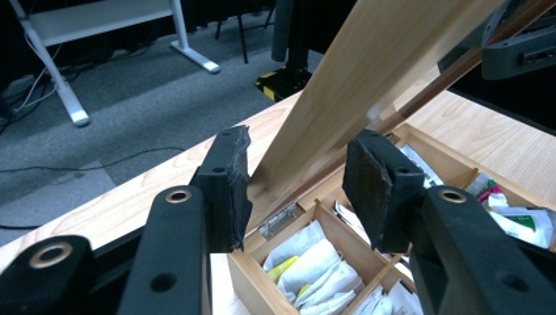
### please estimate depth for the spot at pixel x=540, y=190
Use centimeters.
34.0 centimeters

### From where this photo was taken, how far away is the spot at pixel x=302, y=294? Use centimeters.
20.8 centimeters

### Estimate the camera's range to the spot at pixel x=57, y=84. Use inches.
59.2 inches

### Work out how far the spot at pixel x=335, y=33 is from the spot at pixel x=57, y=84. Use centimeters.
147.4 centimeters

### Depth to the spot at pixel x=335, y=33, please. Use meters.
1.370 meters

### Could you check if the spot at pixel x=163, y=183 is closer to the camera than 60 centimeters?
yes

